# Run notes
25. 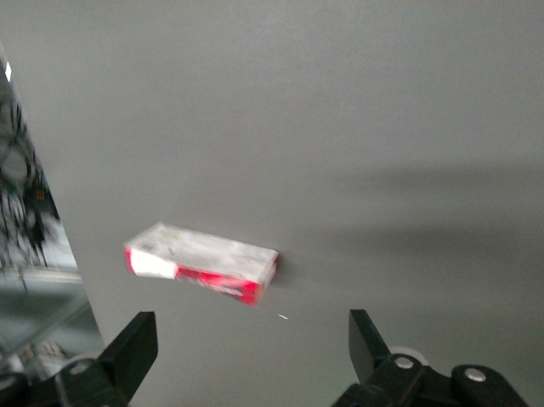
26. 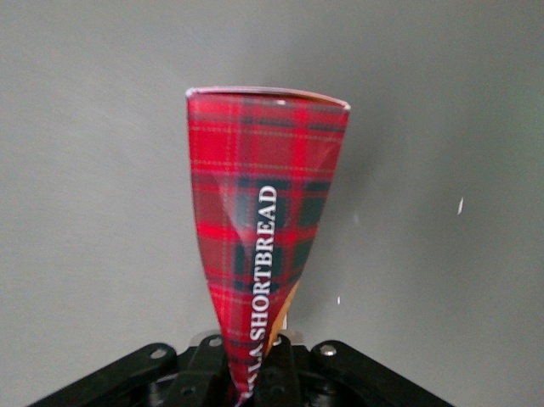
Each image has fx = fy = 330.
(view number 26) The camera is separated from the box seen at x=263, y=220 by 0.086 m.
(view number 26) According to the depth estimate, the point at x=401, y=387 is 0.091 m from the camera.
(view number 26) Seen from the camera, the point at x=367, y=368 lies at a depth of 0.099 m.
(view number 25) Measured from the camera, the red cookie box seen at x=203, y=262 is 0.480 m away.
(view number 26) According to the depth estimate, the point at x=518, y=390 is 0.401 m from the camera.
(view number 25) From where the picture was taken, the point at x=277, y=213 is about 0.509 m away.
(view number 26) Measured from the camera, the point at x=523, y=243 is 0.348 m away.
